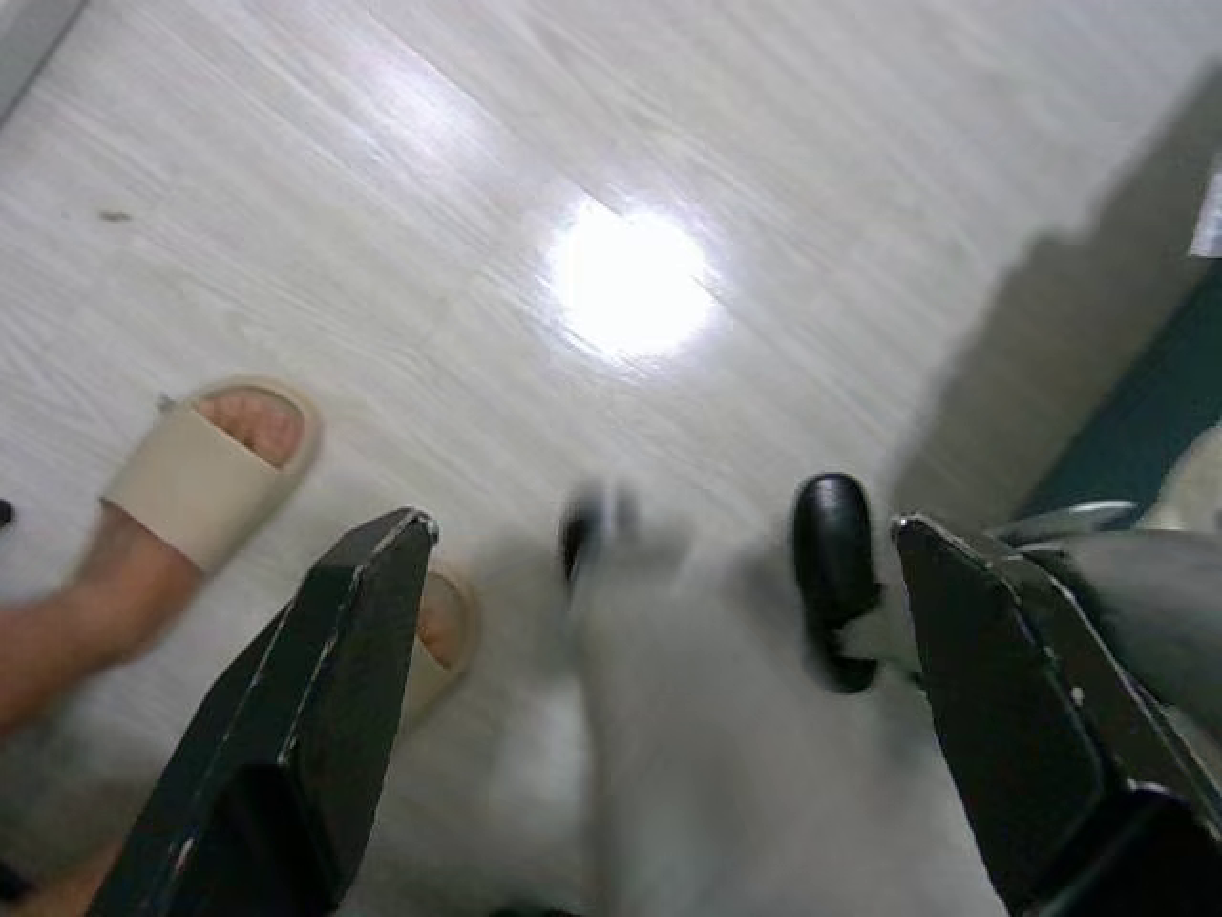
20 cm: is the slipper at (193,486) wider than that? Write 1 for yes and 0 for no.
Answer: 0
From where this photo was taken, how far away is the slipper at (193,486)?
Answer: 55.4 cm
